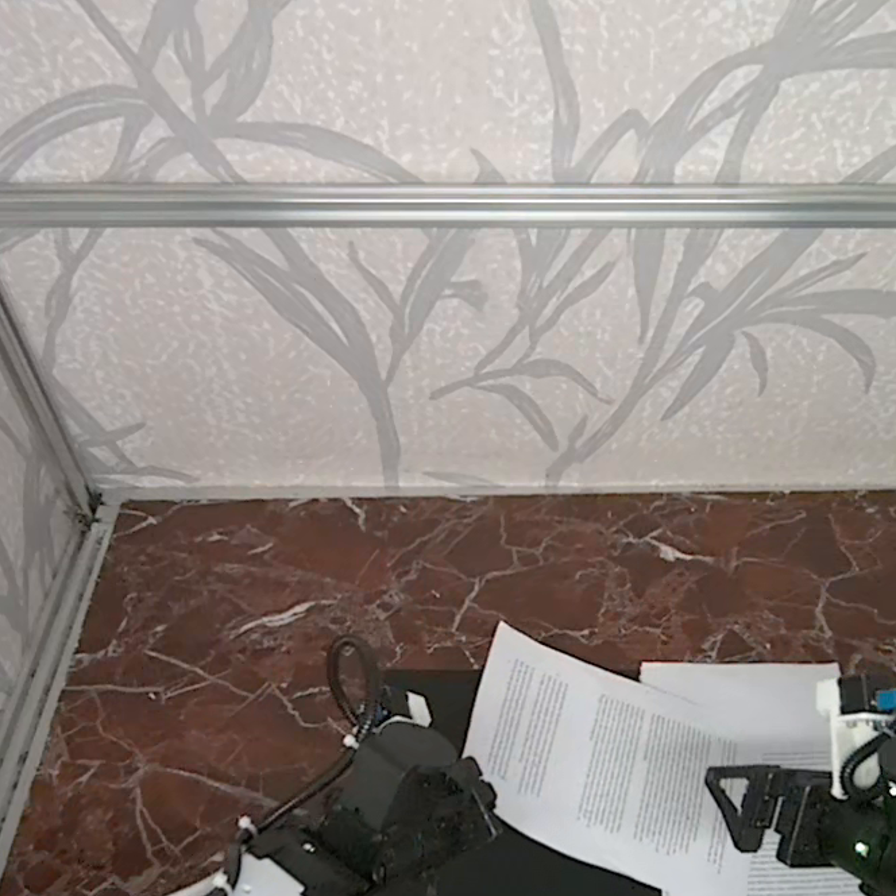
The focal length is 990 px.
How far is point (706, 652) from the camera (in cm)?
109.7
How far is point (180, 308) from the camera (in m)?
1.07
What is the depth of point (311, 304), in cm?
107.0
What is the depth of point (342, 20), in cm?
85.7
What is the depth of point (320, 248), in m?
1.02
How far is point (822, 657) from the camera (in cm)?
109.3
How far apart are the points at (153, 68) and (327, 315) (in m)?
0.28
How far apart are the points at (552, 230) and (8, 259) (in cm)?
55.7
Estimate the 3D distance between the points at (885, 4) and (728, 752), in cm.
69.0
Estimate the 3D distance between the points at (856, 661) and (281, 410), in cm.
72.0
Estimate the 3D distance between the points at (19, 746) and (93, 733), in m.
0.09
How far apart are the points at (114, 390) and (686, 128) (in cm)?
69.6
